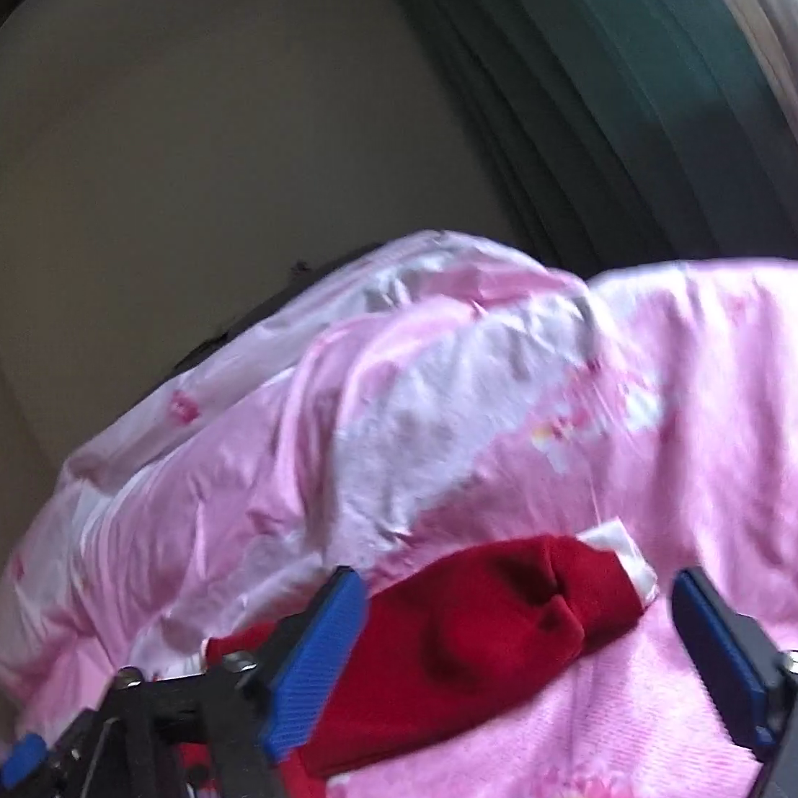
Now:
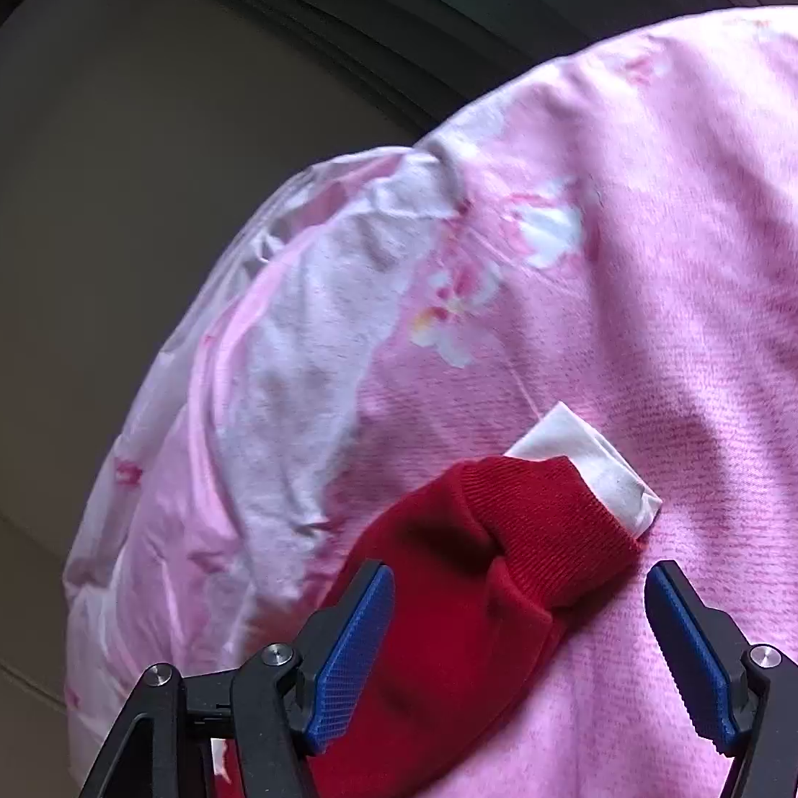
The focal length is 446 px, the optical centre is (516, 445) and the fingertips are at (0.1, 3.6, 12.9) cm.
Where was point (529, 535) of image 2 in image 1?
[584, 587]
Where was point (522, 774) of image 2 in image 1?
[525, 737]
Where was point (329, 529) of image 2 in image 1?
[408, 542]
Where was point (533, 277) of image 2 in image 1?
[623, 434]
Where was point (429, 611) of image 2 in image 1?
[495, 617]
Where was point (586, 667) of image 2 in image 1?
[588, 675]
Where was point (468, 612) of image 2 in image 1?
[524, 624]
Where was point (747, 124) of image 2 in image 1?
[787, 384]
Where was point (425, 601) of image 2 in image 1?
[495, 610]
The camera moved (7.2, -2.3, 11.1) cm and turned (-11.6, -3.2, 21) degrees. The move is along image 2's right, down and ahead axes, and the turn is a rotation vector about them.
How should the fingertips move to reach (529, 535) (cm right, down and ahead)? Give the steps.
Same point in image 1: (584, 587)
Lens distortion: too large to triangulate
Depth ≈ 16.3 cm
Right of the camera = (x - centre x) * depth / focal length = (529 - 516) * 16.3 / 446 = 0.5 cm
Down from the camera = (y - centre y) * depth / focal length = (535 - 445) * 16.3 / 446 = 3.3 cm
Offset = (right, down, depth) - fingertips = (0.5, 3.3, 16.3) - (0.1, 3.6, 12.9) = (0.4, -0.3, 3.4) cm
Between the fingers? no
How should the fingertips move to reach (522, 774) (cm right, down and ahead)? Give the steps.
Same point in image 1: (525, 737)
Lens distortion: too large to triangulate
Depth ≈ 14.5 cm
Right of the camera ≈ 0.2 cm
Down from the camera ≈ 13.4 cm
Offset = (right, down, depth) - fingertips = (0.2, 13.4, 14.5) - (0.1, 3.6, 12.9) = (0.1, 9.8, 1.6) cm
Between the fingers? no
